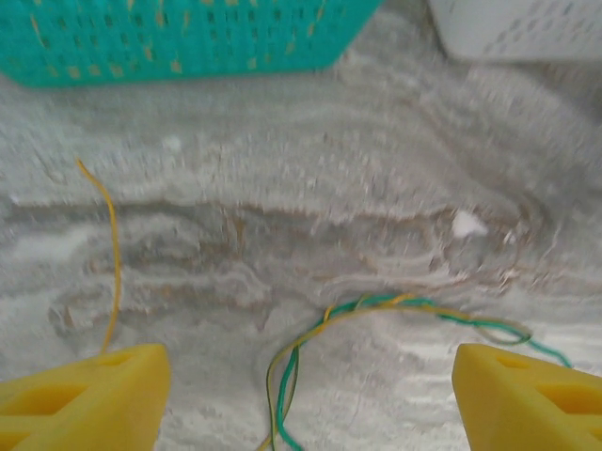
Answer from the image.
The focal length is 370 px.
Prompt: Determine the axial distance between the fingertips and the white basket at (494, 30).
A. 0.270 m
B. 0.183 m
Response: B

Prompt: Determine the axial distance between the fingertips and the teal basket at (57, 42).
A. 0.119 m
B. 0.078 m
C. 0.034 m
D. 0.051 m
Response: A

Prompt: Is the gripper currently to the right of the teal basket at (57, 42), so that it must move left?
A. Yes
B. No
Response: A

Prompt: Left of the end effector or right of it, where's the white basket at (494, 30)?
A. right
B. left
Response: A

